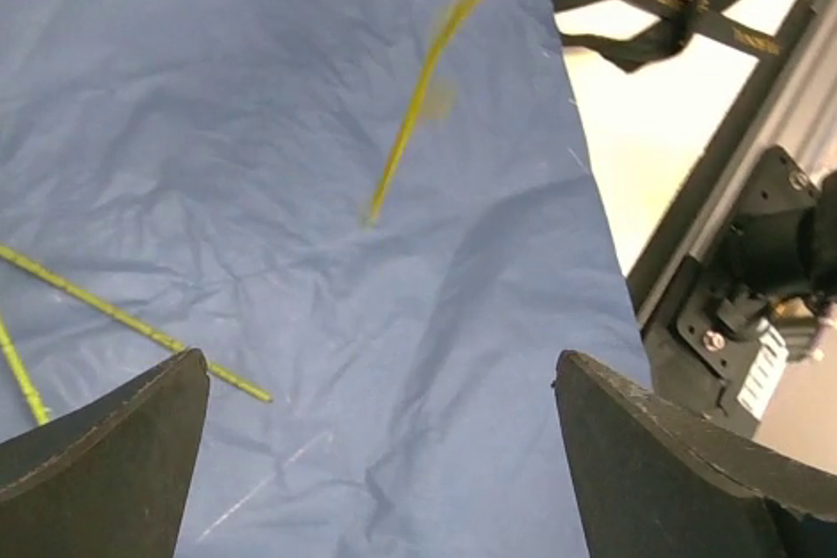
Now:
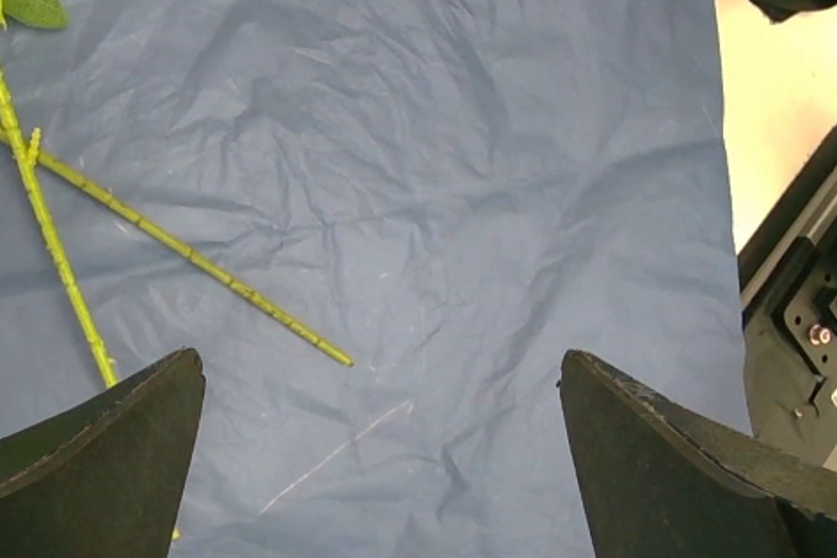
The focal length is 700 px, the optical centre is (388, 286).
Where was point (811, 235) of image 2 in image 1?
[694, 254]
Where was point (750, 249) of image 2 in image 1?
[638, 270]
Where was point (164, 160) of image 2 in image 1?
[86, 234]
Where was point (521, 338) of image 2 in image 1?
[428, 365]
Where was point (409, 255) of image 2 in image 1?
[315, 298]
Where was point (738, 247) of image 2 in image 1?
[625, 270]
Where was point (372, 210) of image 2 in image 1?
[277, 262]
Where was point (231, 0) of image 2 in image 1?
[137, 97]
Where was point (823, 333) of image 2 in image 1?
[716, 338]
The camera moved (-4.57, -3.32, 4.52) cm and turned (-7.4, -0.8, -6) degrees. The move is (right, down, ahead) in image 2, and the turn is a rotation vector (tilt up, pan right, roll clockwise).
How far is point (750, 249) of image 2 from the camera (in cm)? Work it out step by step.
In image 1: (638, 270)
Lens distortion: small
With the camera's turn undone = (638, 270) rotated by (7.4, 0.8, 6) degrees = (656, 206)
Disparity in x = 656 − 750 = -94 px
Pixels from centre = 656 − 388 = 268 px
Depth = (focal length × move right − pixels from centre × move ahead) ÷ disparity = (700 × (-4.57) − 268 × 4.52) ÷ (-94) = (-3199 − 1211.36) ÷ (-94) = -4410.36 ÷ (-94) = 46.9 cm
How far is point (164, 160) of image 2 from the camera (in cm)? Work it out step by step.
In image 1: (86, 234)
Lens distortion: small
With the camera's turn undone = (86, 234) rotated by (7.4, 0.8, 6) degrees = (103, 111)
Disparity in x = 103 − 164 = -61 px
Pixels from centre = 103 − 388 = -285 px
Depth = (focal length × move right − pixels from centre × move ahead) ÷ disparity = (700 × (-4.57) − (-285) × 4.52) ÷ (-61) = (-3199 − (-1288.2)) ÷ (-61) = -1910.8 ÷ (-61) = 31.3 cm
